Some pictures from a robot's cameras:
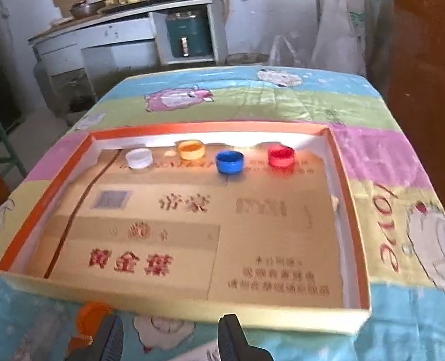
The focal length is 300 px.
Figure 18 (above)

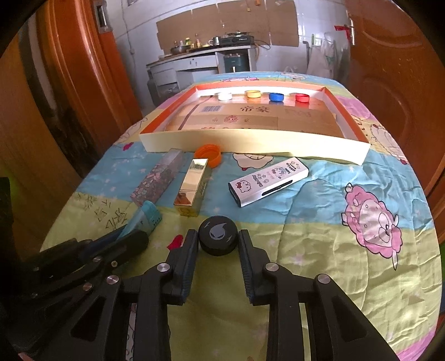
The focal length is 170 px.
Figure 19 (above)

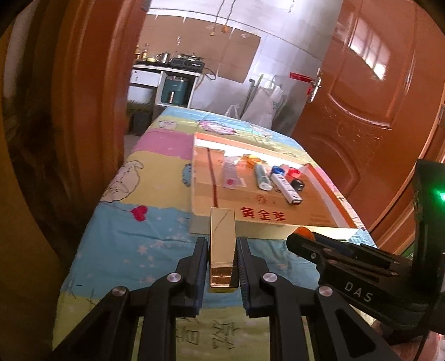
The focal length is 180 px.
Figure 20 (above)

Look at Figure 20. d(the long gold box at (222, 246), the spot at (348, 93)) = 996 millimetres.
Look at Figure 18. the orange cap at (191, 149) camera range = 358 millimetres.
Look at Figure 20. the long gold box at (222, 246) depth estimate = 115 millimetres.
